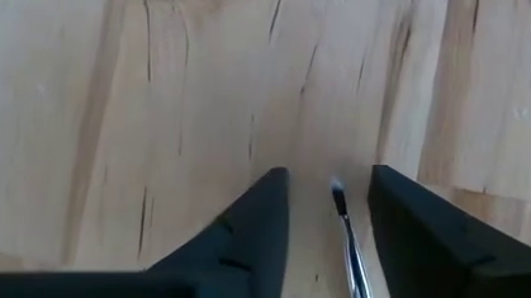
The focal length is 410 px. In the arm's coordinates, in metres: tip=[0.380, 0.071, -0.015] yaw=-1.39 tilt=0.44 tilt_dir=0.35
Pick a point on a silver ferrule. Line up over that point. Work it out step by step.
Silver ferrule: at (351, 260)
Spot straight below the gripper: (335, 178)
Offset right in the image ~ 0.003 m
Offset up in the image ~ -0.020 m
Image right, in the arm's axes = (cos(yaw), sin(yaw)) = (cos(-1.39), sin(-1.39)) = (0.180, -0.984)
Image up, in the arm's axes = (-sin(yaw), cos(yaw)) = (0.984, 0.180)
Move = offset right * image right + offset up * image up = 0.003 * (0.180, -0.984) + (-0.020) * (0.984, 0.180) = (-0.019, -0.007) m
New position = tip + move = (0.380, 0.071) + (-0.019, -0.007) = (0.361, 0.064) m
Length of the move = sqrt((-0.019)**2 + (-0.007)**2) = 0.02025 m
Lined up before moving (within 0.02 m)? 0.02025 >= 0.02, so no
